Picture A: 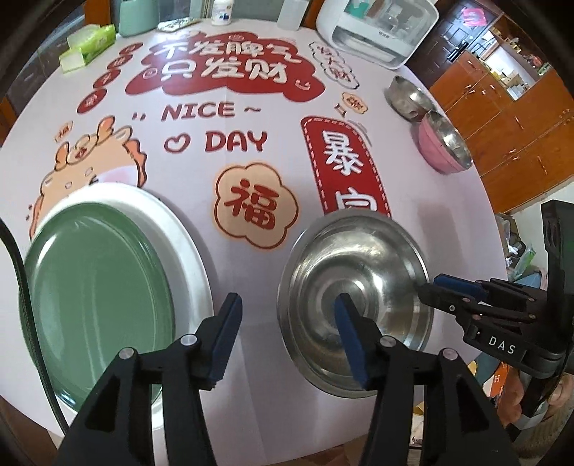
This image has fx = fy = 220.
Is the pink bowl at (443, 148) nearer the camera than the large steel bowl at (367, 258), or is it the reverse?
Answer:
The large steel bowl.
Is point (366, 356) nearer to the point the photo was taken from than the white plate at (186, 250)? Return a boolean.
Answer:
True
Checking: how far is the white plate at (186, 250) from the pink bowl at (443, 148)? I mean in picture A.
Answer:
374 mm.
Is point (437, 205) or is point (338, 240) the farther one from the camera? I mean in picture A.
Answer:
Point (437, 205).
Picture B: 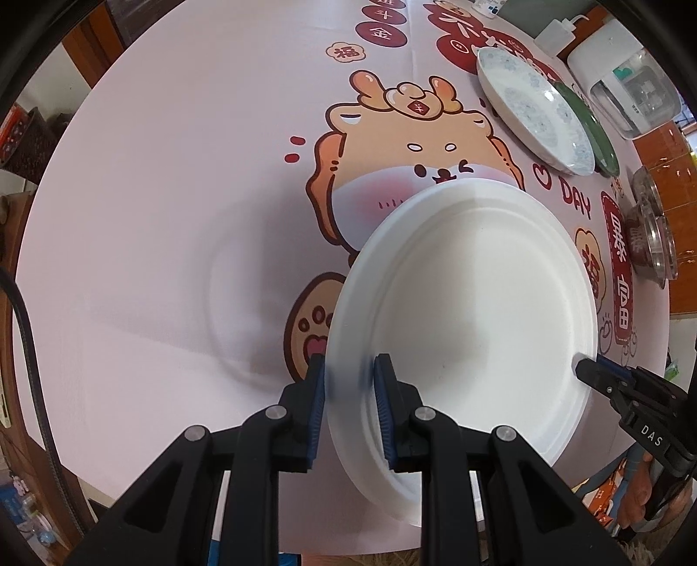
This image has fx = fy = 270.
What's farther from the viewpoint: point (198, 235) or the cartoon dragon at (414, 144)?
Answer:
The cartoon dragon at (414, 144).
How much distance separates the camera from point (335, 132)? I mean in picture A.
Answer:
270 mm.
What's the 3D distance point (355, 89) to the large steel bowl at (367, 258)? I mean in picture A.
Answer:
341 mm.
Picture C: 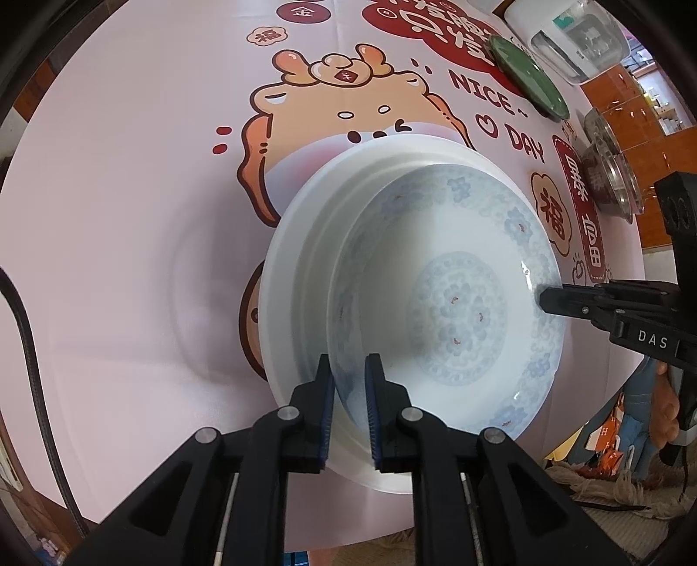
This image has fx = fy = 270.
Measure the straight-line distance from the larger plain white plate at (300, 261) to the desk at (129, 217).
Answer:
109 mm.
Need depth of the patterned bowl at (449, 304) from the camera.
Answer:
152 mm.
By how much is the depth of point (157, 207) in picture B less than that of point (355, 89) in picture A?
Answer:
200 mm.
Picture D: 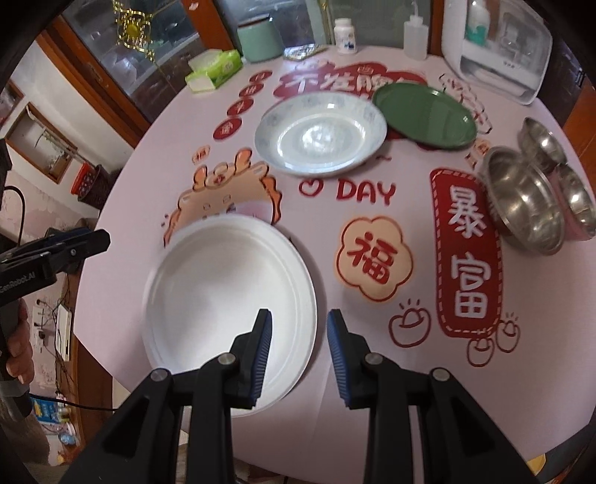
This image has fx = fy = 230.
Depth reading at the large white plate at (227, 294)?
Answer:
242 mm.
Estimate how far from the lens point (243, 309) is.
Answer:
233 mm.
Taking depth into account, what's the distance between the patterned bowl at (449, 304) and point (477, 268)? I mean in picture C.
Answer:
33 mm.
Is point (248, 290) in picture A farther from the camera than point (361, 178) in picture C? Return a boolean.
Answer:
True
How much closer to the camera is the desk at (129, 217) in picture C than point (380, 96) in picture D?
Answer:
174 mm.
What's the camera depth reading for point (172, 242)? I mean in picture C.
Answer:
120 mm.
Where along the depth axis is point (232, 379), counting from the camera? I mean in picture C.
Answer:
125 mm.
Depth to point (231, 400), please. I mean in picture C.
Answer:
124 mm.
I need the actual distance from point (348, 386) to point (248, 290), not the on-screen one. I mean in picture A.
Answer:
112 mm.
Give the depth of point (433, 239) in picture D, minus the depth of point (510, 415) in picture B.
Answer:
73 mm.
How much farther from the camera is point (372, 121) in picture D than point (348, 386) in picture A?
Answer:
133 mm.
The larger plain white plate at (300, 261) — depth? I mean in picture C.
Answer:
117 mm.
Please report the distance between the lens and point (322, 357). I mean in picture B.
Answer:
115 mm.
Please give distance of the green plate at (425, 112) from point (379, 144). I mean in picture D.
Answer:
155 mm.
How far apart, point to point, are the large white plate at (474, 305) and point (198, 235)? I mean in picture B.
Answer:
166 mm.
